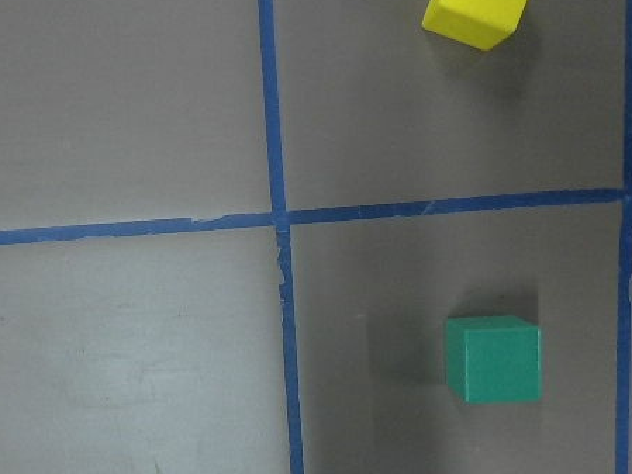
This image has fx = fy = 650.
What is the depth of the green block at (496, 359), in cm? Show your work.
Real span ≈ 6.3 cm
Endpoints: (445, 359), (541, 359)
Apparent span = 541 − 445 = 96 px
Distance = focal length × real span / apparent span = 650 × 6.3 / 96 = 42.7 cm
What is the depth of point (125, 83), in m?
0.448
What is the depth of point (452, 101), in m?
0.444
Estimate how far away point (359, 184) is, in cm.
45.5
